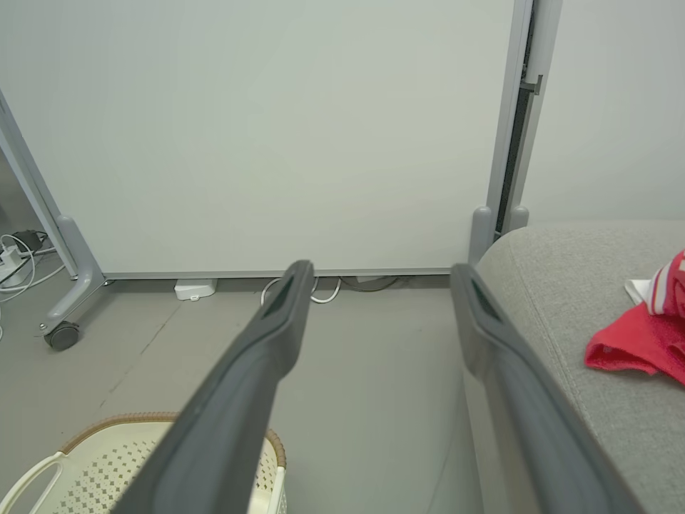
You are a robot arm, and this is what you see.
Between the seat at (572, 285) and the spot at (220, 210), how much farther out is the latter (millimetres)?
That's about 478 mm.
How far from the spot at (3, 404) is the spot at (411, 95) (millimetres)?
The distance is about 992 mm.
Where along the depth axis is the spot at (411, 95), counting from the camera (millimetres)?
The spot at (411, 95) sits about 622 mm away.
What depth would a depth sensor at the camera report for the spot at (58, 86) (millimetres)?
Its depth is about 692 mm.
